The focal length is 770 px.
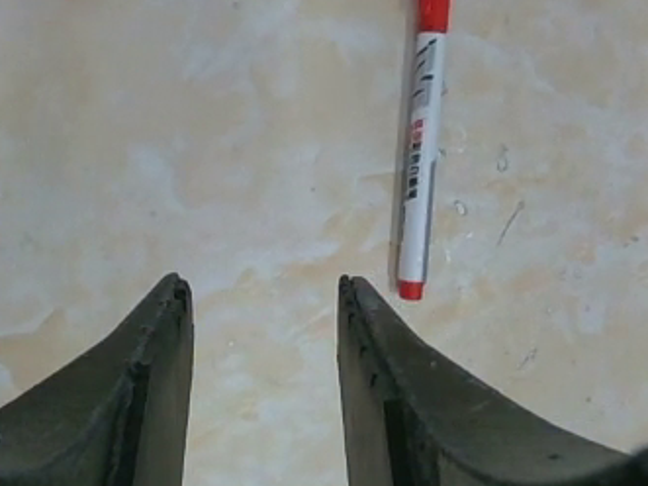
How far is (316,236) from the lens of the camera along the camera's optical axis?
289mm

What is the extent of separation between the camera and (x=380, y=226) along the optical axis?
295mm

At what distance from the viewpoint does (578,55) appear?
304 mm

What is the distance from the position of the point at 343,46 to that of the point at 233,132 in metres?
0.052

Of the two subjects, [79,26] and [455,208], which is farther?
[455,208]

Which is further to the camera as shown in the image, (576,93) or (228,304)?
(576,93)

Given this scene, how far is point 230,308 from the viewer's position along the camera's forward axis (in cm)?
28.6

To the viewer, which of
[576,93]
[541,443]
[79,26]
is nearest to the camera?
[541,443]

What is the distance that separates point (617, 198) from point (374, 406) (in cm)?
25.0

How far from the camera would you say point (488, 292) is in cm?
31.0

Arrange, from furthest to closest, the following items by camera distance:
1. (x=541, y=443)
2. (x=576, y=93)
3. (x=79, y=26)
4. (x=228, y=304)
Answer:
(x=576, y=93), (x=228, y=304), (x=79, y=26), (x=541, y=443)

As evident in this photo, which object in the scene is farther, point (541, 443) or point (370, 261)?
point (370, 261)

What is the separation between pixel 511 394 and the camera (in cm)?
32.0

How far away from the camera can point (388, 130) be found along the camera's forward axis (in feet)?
0.951

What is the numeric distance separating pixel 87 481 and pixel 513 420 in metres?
0.044

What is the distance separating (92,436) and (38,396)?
18 millimetres

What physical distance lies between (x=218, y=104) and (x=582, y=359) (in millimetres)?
181

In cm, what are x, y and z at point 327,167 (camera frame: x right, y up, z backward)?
(0.1, 2.8, -28.6)

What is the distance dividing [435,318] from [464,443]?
0.234m

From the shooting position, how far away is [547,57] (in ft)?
0.987

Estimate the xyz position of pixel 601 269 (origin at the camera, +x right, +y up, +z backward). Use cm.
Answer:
(11.2, -1.0, -32.1)

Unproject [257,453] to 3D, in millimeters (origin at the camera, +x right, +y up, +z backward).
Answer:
(-26, -81, -297)

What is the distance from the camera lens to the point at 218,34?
10.59 inches
